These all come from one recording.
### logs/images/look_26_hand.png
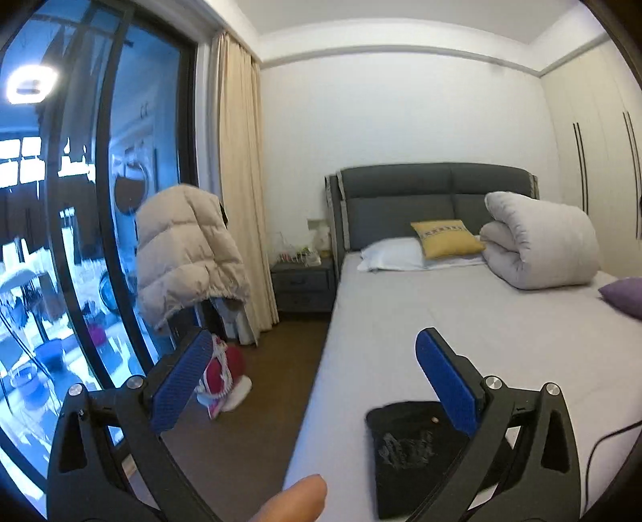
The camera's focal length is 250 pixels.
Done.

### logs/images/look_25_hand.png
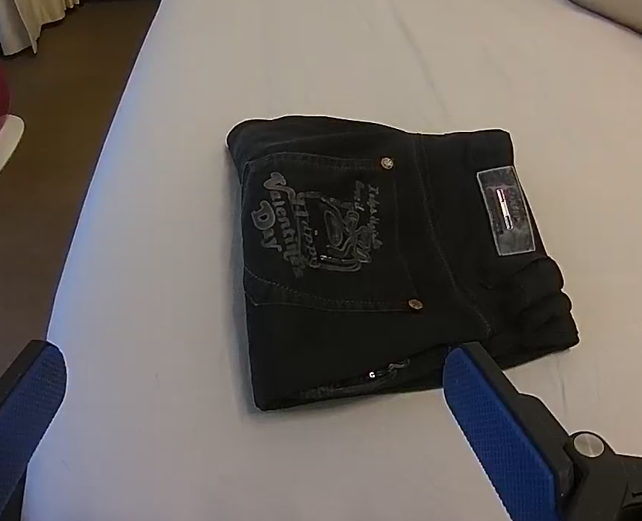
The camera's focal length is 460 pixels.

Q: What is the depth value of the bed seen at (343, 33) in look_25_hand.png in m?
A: About 0.622 meters
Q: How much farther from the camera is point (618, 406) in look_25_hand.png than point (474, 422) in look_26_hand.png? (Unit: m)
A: 0.293 meters
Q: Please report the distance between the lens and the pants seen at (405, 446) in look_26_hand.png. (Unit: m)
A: About 0.391 meters
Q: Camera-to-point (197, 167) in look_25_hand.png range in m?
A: About 0.439 meters
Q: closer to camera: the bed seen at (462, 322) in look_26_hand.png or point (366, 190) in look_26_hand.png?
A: The bed seen at (462, 322) in look_26_hand.png
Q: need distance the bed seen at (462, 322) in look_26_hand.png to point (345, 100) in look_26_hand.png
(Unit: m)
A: About 1.864 meters
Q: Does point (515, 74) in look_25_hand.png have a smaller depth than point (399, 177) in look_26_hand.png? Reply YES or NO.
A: YES
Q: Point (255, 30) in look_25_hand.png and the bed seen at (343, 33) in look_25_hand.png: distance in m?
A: About 0.128 meters
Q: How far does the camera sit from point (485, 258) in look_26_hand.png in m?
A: About 1.348 meters
